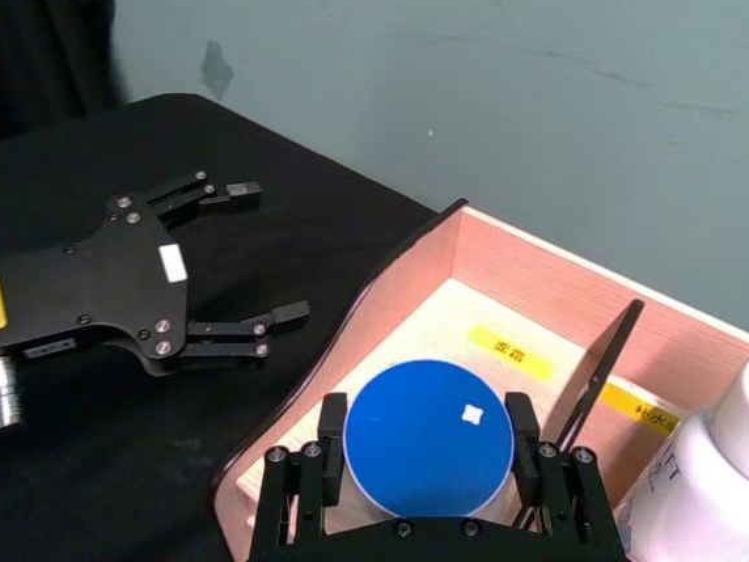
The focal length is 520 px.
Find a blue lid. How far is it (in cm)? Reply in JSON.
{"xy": [427, 427], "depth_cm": 14.2}
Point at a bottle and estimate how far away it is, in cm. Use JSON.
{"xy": [730, 490], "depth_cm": 15.2}
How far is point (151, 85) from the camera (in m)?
0.79
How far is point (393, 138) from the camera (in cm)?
53.3
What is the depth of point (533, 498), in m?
0.13
